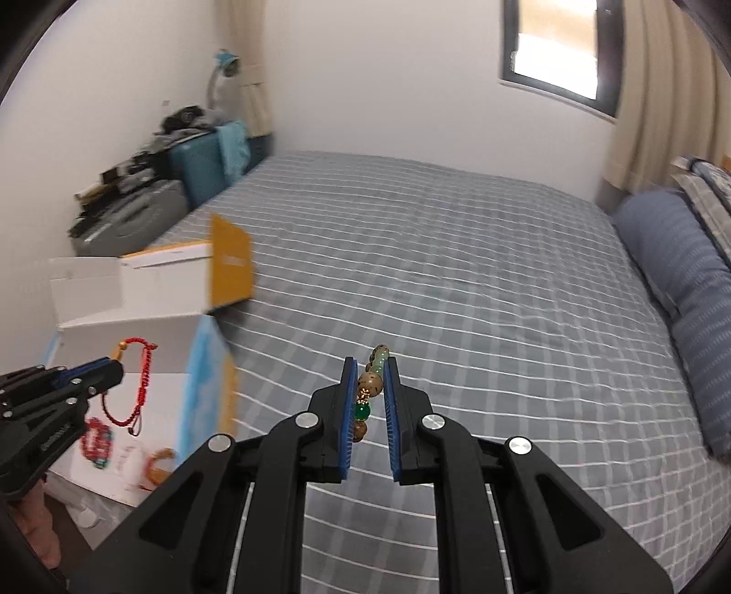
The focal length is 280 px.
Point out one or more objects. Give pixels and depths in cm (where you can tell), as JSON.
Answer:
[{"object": "box", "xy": [137, 320], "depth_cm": 27.4}, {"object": "red bracelet", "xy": [137, 384]}, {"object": "grey checked bed", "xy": [457, 297], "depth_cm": 52.1}, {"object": "blue striped pillow", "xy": [676, 274]}]

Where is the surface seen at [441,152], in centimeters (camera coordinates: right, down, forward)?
(26.5, -57.0, 97.8)

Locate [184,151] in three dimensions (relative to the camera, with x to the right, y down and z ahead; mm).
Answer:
(-681, -530, 742)

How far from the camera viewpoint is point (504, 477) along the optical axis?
6.0cm

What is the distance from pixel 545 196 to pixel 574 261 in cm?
34.9

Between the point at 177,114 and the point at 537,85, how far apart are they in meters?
1.36

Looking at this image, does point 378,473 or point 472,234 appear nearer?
point 378,473

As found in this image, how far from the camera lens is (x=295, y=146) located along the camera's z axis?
3.718 ft

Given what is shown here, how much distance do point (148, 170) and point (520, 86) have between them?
135.7 cm

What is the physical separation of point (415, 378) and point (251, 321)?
11.31 inches

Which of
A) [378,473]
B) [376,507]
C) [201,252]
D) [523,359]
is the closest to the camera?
[376,507]

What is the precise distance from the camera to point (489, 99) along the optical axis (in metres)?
0.78

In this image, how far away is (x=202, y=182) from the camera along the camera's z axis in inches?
33.75

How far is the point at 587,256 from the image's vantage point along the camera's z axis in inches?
25.68

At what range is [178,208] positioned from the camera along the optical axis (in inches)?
31.62

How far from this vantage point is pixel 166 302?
479 millimetres

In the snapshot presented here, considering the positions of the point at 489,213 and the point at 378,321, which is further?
the point at 489,213

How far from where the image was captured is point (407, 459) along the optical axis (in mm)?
68
